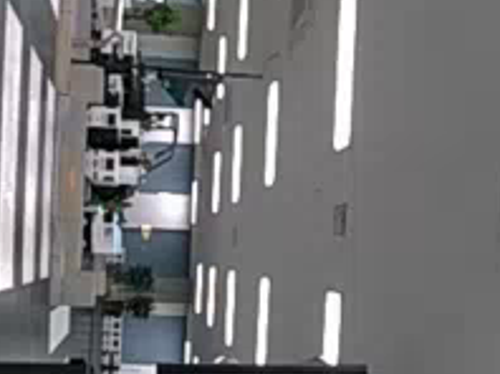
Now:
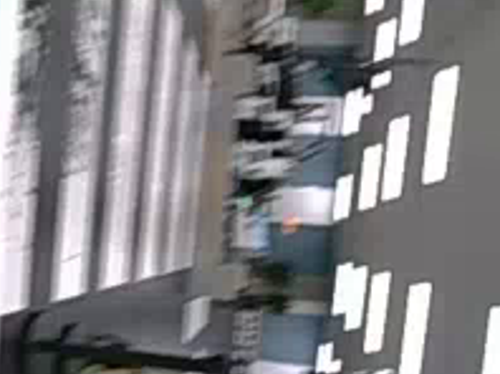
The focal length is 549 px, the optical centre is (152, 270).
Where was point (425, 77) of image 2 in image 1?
[259, 88]
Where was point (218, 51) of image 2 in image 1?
[65, 61]
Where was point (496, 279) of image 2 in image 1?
[323, 270]
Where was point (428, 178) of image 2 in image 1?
[268, 181]
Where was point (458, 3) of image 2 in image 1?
[278, 24]
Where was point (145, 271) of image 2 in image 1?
[1, 283]
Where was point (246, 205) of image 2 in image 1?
[103, 212]
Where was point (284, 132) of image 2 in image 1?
[134, 141]
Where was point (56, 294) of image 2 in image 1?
out of view
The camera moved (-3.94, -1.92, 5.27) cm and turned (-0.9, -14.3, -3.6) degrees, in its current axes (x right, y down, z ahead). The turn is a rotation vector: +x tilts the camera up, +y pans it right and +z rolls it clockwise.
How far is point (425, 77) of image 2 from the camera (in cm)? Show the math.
In image 1: (259, 88)
Lens distortion: small
Corrected for the turn = (259, 88) rotated by (0.9, 14.3, 3.6) degrees = (426, 74)
Shift in y = 74 - 77 = -3 px, too small to triangulate
Estimated depth ~ 700.9 cm
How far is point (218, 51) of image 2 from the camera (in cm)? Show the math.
In image 1: (65, 61)
Lens distortion: small
Corrected for the turn = (65, 61) rotated by (0.9, 14.3, 3.6) degrees = (216, 51)
Shift in x = 216 - 218 = -2 px, too small to triangulate
Estimated depth ~ 659.7 cm
